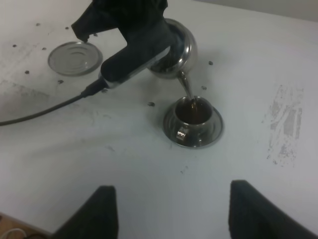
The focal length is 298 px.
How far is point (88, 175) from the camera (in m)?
0.41
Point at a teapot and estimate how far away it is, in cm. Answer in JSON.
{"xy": [181, 49], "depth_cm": 35.7}
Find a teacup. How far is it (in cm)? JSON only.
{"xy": [192, 112], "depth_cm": 44.4}
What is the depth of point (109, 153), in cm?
43.5
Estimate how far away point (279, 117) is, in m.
0.47
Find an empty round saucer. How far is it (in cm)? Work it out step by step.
Pixel: (74, 59)
Edge pixels: (48, 59), (102, 59)
Span in the image = 102 − 48 = 54 px
Actual span ≈ 10.2 cm
Distance from the camera = focal length × actual span / span in the image = 298 × 10.2 / 54 = 56.3 cm
